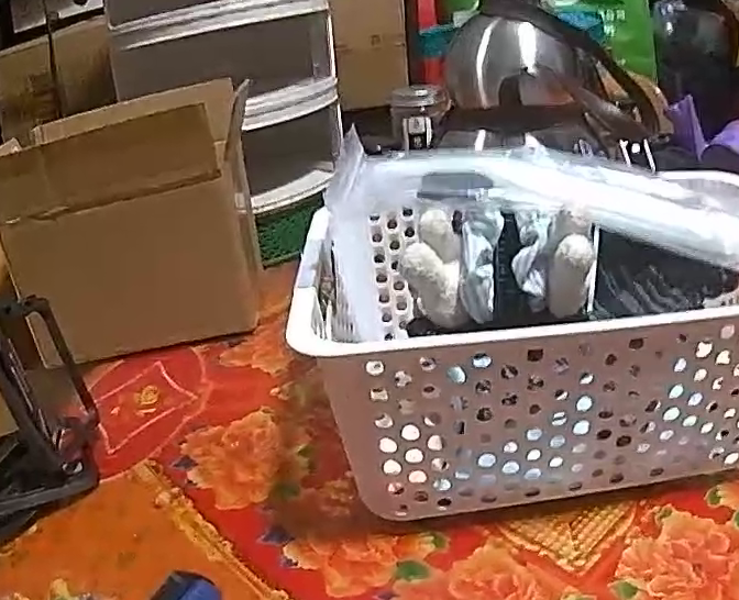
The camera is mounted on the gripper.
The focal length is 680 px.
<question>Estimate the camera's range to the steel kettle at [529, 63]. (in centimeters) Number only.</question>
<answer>50.0</answer>
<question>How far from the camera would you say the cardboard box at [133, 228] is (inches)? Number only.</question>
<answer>20.3</answer>
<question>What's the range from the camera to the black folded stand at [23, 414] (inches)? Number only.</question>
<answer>14.7</answer>
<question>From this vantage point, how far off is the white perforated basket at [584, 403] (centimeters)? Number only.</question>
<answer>29.6</answer>
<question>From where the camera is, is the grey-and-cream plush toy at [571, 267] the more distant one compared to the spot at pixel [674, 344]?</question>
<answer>yes</answer>
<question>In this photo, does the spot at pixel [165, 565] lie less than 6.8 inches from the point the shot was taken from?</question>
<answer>no</answer>
